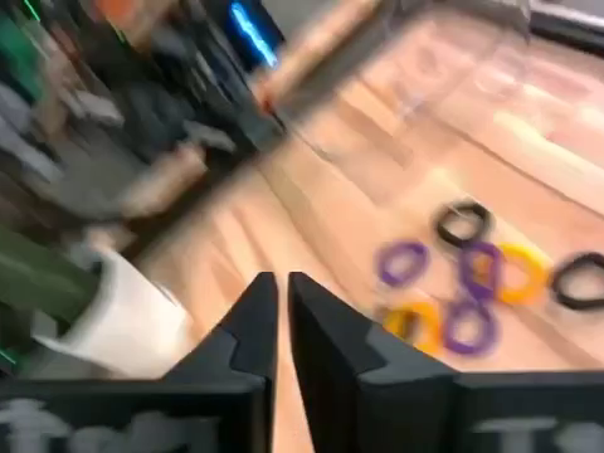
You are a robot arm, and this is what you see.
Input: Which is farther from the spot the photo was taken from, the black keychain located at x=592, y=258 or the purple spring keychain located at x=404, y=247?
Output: The purple spring keychain.
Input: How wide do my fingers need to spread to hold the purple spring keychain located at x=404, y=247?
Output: About 6 centimetres.
